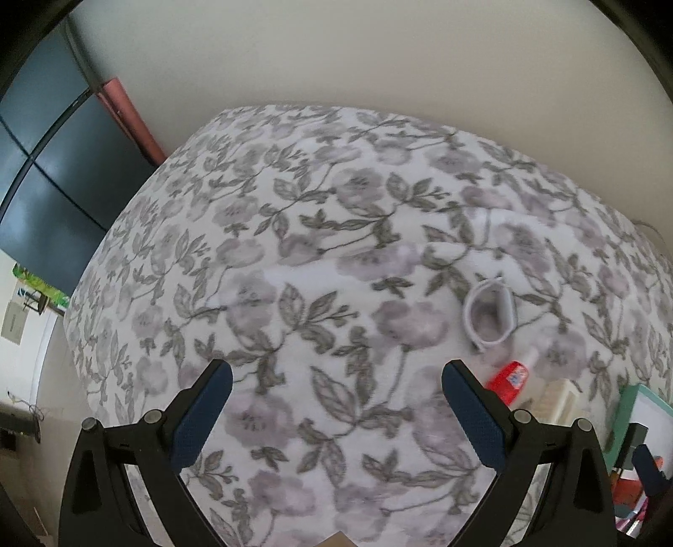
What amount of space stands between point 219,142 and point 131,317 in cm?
38.7

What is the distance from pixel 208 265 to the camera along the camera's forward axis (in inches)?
11.66

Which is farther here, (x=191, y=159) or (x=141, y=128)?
(x=141, y=128)

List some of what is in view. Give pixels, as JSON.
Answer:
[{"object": "dark screen", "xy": [46, 177]}, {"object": "band", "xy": [488, 315]}]

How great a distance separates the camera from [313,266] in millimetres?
248

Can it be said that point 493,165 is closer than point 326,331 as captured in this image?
No

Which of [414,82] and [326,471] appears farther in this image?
[414,82]

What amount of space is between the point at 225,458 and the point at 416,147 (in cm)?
44.5

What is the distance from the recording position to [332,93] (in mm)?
400

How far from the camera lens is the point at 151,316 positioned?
0.284 metres

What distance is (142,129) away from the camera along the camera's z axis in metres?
0.899

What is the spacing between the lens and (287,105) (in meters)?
0.452

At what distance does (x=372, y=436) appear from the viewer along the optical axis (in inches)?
7.39

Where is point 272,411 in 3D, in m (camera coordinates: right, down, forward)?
(-0.057, 0.110, 0.211)

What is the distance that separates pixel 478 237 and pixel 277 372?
24.3 centimetres

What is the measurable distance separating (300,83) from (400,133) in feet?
0.866

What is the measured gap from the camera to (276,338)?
0.239 meters

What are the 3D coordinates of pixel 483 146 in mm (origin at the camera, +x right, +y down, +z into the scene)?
(221, -213, 296)
